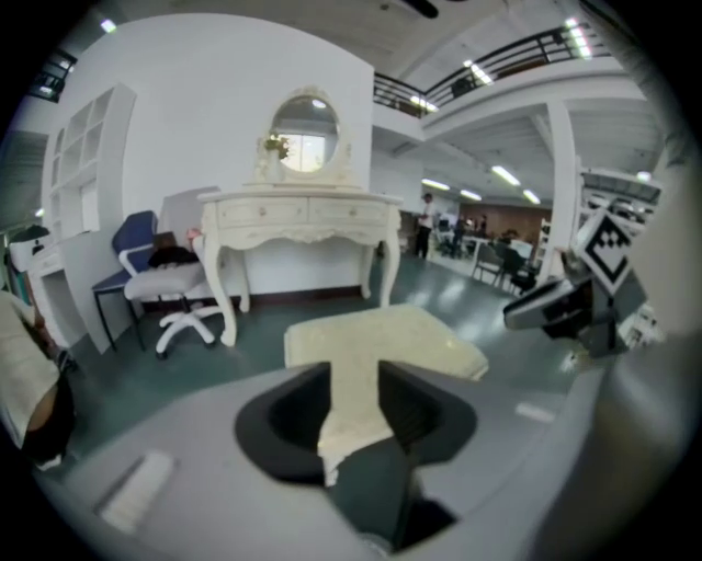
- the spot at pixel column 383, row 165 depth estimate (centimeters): 312.9
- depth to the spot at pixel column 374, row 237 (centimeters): 78.8
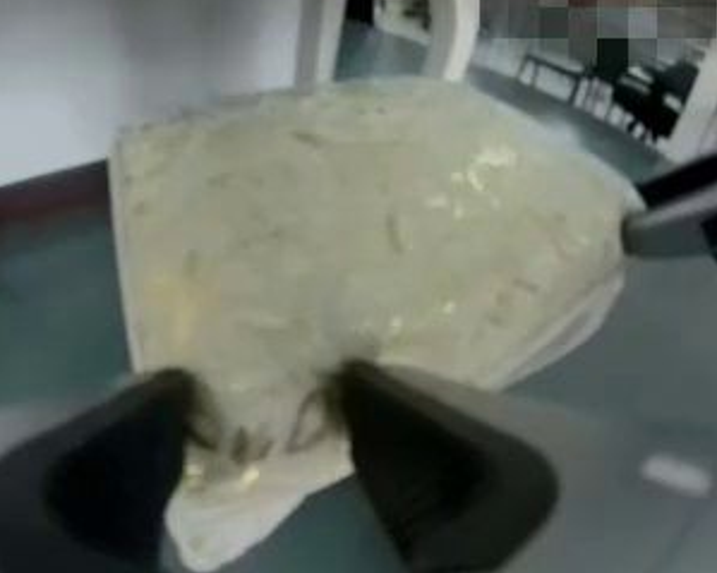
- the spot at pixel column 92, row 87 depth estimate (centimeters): 53.2
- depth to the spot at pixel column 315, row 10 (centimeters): 65.9
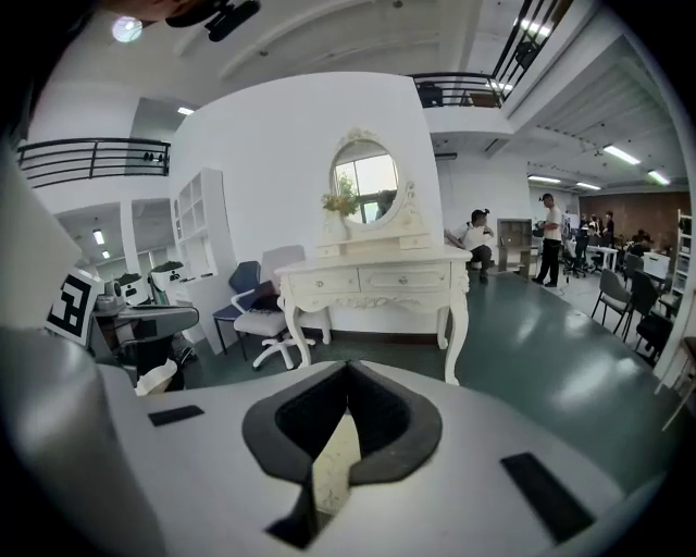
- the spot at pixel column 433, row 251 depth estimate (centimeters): 68.9
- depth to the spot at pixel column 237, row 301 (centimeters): 116.9
